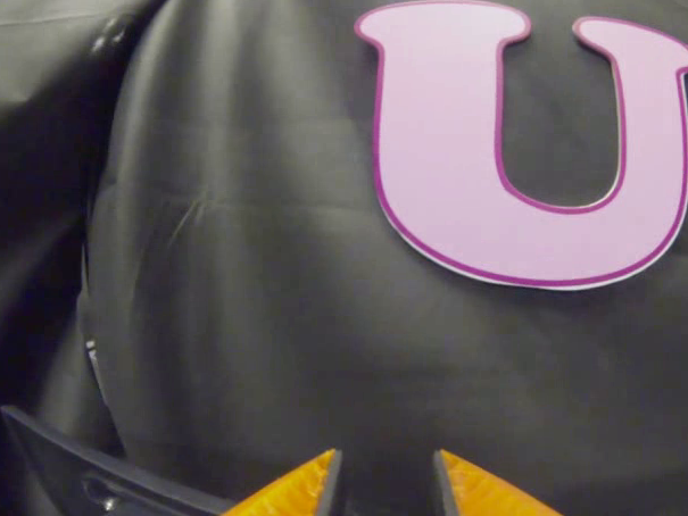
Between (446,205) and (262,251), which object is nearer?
(446,205)

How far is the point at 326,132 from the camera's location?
11.86 inches

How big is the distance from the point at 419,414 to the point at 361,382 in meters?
0.059

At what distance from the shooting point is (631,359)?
0.232m

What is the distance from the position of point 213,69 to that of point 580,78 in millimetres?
330

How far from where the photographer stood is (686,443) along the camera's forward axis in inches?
8.04

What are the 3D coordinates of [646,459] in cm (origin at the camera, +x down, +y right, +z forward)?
(21.7, 28.7, 21.7)

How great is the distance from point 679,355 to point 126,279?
502mm

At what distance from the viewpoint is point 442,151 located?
27.0 cm

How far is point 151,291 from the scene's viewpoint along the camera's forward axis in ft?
1.018

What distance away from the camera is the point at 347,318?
30.2 centimetres

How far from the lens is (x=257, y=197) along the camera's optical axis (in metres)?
0.317

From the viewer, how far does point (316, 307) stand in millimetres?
309

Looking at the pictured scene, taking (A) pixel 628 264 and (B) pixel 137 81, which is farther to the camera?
(B) pixel 137 81

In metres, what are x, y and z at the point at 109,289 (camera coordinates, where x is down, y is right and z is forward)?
(0.025, -0.223, 0.301)

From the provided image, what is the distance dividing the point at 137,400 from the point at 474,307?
0.328 metres

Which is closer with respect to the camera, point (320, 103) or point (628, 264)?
point (628, 264)

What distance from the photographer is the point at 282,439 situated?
31.2 centimetres

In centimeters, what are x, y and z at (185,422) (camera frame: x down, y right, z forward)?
(17.7, -16.4, 31.3)

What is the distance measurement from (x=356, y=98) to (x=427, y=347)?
0.246 m

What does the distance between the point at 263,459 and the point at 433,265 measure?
0.881 feet
